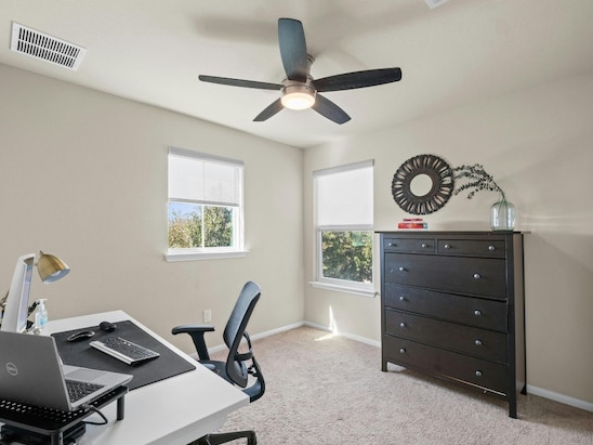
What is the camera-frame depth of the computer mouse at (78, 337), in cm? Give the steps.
Edge pixels: (66, 339), (94, 332)
Actual size across the view ≈ 15.8 cm
Size in the image = √((94 − 66)² + (339 − 332)²) = 29 px
Focal length ≈ 330 px
Depth = focal length × actual size / size in the image = 330 × 15.8 / 29 = 179.8 cm
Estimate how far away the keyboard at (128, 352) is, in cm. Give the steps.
Edge pixels: (89, 343), (159, 355)
Actual size across the view ≈ 34.1 cm
Size in the image = √((159 − 89)² + (355 − 343)²) = 71 px
Depth = focal length × actual size / size in the image = 330 × 34.1 / 71 = 158.5 cm
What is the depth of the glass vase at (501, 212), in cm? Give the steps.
Edge pixels: (502, 198), (502, 230)
Actual size across the view ≈ 25.4 cm
Size in the image = 230 − 198 = 32 px
Depth = focal length × actual size / size in the image = 330 × 25.4 / 32 = 261.9 cm
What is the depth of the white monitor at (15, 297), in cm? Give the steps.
Edge pixels: (22, 255), (12, 332)
Actual size across the view ≈ 27.5 cm
Size in the image = √((22 − 12)² + (332 − 255)²) = 78 px
Depth = focal length × actual size / size in the image = 330 × 27.5 / 78 = 116.3 cm
